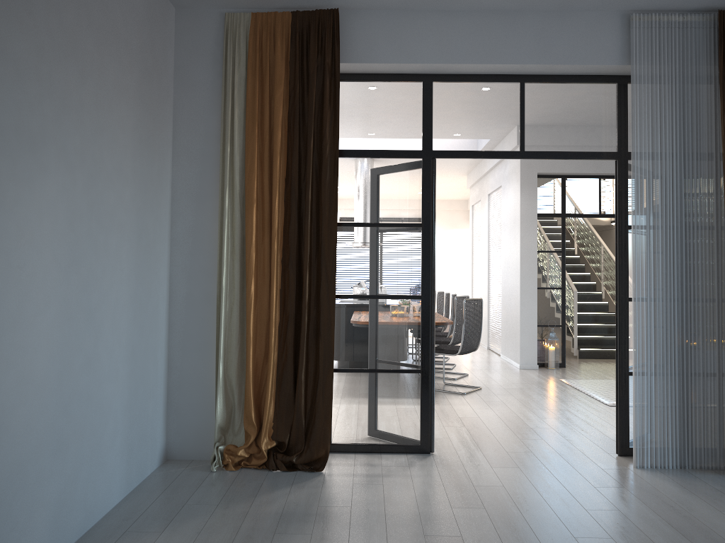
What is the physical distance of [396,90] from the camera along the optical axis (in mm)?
4510

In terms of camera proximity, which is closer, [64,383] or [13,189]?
[13,189]

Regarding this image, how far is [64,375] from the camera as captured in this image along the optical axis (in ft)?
9.17

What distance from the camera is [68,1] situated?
9.16 feet

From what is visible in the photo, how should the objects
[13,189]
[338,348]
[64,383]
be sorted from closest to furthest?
[13,189]
[64,383]
[338,348]

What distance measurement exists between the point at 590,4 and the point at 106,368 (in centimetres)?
376

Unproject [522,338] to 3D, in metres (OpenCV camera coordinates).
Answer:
(2.19, 1.14, 8.59)

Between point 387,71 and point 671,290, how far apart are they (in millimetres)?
2443

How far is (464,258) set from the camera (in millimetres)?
16994

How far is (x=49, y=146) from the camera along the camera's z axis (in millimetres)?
2637

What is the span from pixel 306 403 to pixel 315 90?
2.06 metres

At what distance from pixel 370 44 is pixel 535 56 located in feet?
3.71

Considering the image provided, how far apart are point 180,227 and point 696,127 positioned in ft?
11.7

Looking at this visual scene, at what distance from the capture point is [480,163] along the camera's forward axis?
11454 millimetres

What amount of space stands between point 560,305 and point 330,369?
5.63m

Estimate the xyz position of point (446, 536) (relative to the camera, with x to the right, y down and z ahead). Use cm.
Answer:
(40, 135, 301)

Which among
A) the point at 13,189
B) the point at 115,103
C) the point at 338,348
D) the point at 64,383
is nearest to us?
the point at 13,189

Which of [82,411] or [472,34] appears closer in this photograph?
[82,411]

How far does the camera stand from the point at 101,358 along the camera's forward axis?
125 inches

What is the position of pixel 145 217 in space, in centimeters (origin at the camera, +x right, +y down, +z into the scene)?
(-131, -23, 379)

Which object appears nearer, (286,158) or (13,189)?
(13,189)

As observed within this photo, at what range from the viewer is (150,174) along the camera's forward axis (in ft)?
12.7

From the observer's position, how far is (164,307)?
416 cm
